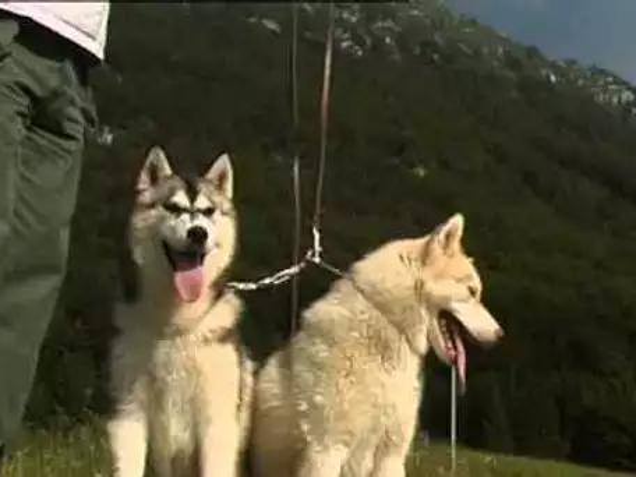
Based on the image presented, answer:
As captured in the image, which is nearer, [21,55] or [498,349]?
[21,55]

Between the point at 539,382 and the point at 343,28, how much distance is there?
79cm

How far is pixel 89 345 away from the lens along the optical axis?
9.37 ft

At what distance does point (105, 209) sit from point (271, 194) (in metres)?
0.31

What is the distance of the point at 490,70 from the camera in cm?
287

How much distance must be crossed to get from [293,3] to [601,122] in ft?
2.17

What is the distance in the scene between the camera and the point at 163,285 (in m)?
2.84

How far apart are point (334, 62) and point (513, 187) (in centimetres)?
43

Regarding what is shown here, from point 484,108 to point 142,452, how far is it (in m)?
0.95

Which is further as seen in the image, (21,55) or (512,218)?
(512,218)

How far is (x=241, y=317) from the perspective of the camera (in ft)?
9.41

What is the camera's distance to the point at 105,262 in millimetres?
2812

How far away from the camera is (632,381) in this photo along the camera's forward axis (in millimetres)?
2877

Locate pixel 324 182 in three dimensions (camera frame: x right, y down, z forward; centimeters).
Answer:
(1, -10, 274)

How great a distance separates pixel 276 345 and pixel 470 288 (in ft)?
1.30

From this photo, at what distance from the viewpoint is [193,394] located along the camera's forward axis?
2921 mm

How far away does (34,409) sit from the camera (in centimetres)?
278

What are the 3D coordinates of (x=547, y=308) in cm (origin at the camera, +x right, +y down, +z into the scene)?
(45, 14, 287)

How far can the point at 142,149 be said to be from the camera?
2788 millimetres

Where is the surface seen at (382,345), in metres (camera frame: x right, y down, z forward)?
(0.13, 0.21, 2.93)
